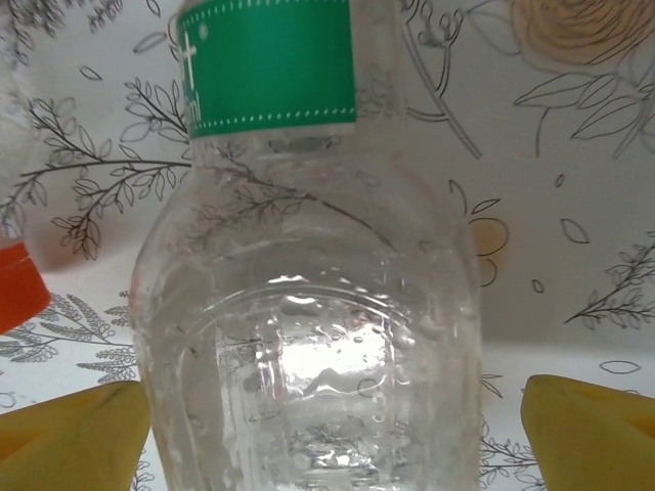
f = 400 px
**Wiping the photo from its right edge toward its left edge, which gets reached sooner, the orange cap located at (x=19, y=286) or the green-labelled bottle located at (x=297, y=307)?**
the green-labelled bottle

**Imagine looking back at the camera from the far side of the scene. Would the green-labelled bottle located at (x=297, y=307) be on your left or right compared to the orange cap located at (x=19, y=286)?**
left

